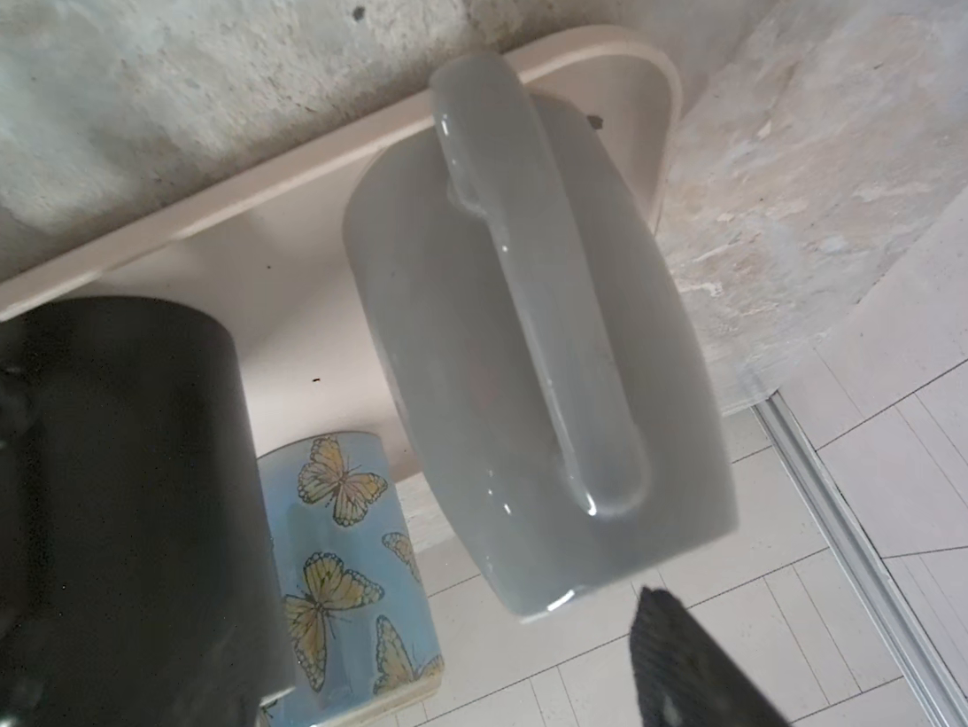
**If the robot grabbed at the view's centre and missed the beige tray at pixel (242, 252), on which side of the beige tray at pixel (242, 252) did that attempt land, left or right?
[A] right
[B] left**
A

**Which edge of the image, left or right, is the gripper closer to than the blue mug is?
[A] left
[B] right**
B

